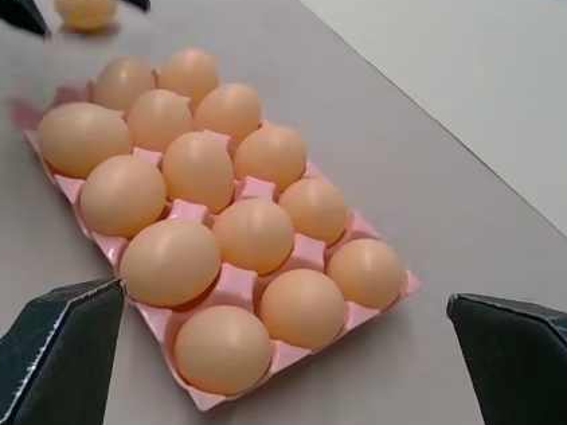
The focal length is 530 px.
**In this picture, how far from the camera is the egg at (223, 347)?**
0.221 metres from the camera.

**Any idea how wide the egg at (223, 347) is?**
About 0.041 metres.

